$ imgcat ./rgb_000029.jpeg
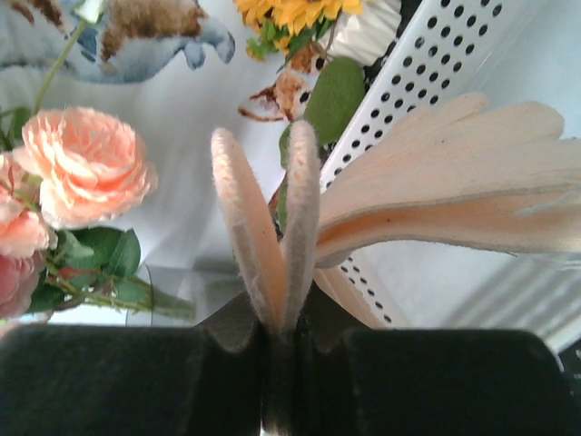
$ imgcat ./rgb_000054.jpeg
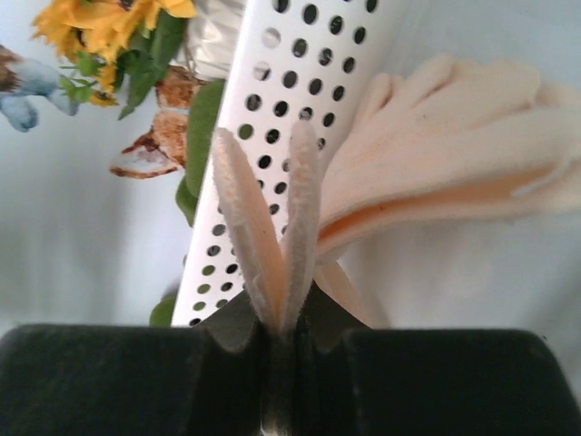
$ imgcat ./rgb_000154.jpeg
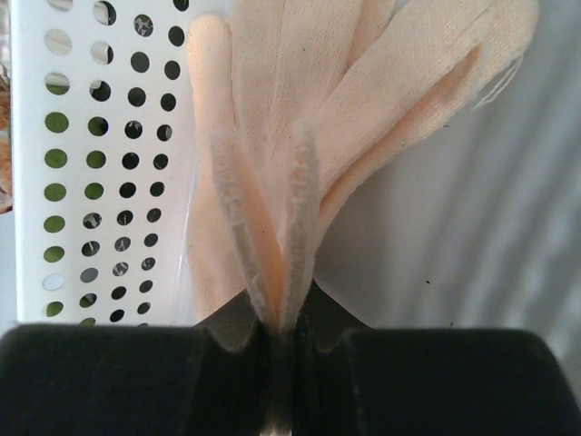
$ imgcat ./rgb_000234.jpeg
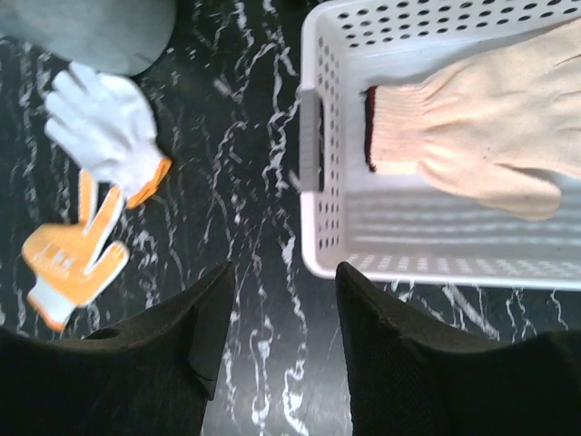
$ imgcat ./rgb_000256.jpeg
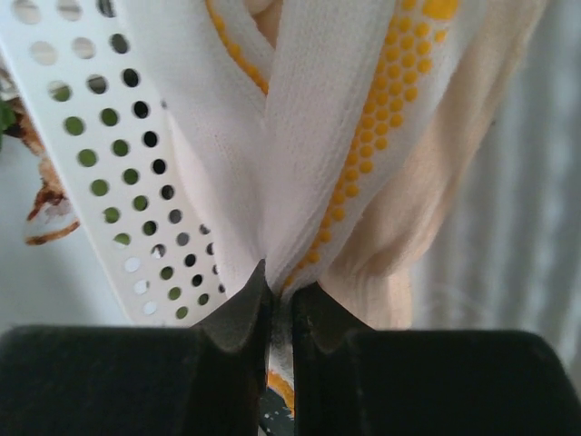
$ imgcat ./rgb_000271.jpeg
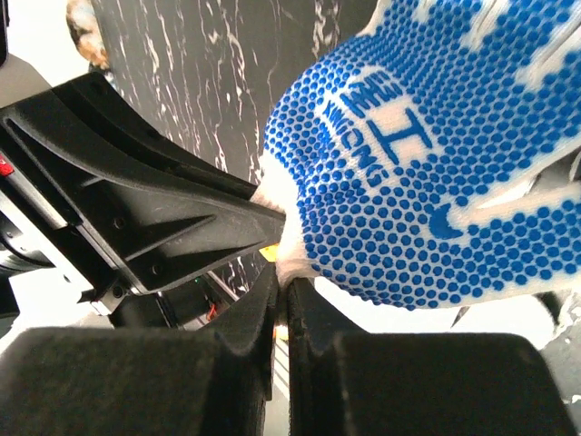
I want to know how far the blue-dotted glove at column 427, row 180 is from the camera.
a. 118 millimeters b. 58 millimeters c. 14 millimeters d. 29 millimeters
a
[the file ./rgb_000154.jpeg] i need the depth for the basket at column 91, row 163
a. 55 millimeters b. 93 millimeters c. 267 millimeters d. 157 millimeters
d
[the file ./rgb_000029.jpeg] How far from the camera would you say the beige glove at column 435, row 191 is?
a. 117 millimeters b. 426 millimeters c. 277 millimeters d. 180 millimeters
a
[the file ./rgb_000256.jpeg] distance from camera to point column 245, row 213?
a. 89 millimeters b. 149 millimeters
b
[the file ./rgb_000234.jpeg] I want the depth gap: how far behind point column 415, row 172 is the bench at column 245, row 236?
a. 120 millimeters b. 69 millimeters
b
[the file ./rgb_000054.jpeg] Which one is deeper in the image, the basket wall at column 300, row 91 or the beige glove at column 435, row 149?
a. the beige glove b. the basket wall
b
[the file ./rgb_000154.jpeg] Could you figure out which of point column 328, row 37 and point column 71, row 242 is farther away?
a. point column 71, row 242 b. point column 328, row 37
a
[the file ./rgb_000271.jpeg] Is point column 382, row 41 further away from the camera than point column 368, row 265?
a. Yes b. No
a
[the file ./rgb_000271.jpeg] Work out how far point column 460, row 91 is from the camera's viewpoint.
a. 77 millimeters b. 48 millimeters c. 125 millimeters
c
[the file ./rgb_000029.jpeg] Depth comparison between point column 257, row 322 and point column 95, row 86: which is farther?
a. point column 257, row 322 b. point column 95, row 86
b
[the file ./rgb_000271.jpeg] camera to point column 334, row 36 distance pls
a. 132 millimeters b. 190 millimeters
b
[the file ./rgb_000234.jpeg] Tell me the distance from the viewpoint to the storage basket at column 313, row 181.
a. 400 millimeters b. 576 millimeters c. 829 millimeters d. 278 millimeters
d
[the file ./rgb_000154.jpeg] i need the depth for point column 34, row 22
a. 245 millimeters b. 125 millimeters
b
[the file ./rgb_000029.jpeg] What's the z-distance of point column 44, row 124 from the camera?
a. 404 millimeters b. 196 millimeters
b
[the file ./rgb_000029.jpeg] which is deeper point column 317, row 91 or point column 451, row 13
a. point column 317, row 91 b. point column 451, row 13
a
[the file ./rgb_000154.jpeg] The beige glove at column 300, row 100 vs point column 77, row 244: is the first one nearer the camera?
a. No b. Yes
b
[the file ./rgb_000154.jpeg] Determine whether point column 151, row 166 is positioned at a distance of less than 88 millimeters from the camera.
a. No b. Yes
a
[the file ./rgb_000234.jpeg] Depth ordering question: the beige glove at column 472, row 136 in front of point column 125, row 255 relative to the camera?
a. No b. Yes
b
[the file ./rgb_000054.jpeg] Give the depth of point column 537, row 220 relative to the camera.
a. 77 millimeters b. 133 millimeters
b
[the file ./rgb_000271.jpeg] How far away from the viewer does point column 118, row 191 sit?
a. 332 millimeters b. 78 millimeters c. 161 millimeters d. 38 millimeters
c
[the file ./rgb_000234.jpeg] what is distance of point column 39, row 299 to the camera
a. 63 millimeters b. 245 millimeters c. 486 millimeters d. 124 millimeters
c
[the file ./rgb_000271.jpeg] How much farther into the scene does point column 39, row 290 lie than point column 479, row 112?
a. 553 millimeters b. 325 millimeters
a
